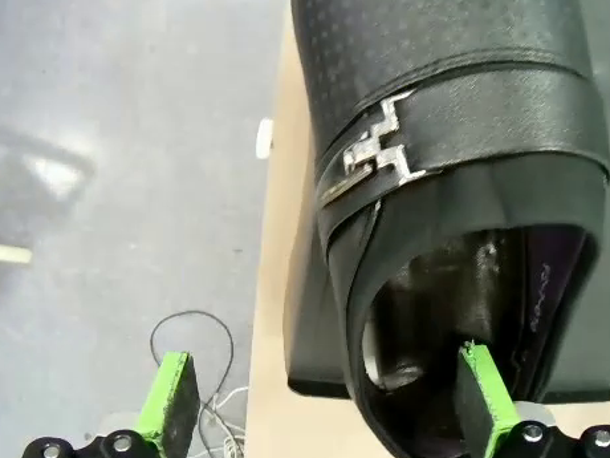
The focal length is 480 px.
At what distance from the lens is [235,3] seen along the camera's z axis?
1.06 meters

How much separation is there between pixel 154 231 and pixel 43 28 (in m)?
0.63

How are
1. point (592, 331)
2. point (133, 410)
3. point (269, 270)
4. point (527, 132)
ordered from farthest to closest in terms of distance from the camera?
point (133, 410) > point (269, 270) > point (592, 331) > point (527, 132)

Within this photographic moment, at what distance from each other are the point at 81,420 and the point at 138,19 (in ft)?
3.71

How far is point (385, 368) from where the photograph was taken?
0.17 metres

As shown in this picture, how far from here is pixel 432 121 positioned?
107mm

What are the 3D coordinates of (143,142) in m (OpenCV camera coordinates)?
(-0.396, -0.211, 1.119)

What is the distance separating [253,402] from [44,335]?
114.8 cm

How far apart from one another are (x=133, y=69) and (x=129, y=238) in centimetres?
42.2

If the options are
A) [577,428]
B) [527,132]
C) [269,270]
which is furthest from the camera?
[577,428]

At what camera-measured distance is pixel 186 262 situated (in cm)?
117.0

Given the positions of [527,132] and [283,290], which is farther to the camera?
[283,290]

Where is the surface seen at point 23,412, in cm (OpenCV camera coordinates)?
(-88.0, 57.0, 123.6)

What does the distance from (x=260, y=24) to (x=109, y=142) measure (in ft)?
1.55

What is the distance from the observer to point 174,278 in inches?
46.30

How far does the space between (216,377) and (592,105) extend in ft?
4.06

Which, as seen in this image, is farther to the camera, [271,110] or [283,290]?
[271,110]

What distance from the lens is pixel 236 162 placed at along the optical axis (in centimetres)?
113.2

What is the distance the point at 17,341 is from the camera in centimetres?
119.8

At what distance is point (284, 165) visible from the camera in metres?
0.28

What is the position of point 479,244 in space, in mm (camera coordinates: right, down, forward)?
(58, 5, 152)

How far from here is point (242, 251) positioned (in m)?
1.17

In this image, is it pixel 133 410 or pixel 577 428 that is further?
pixel 133 410
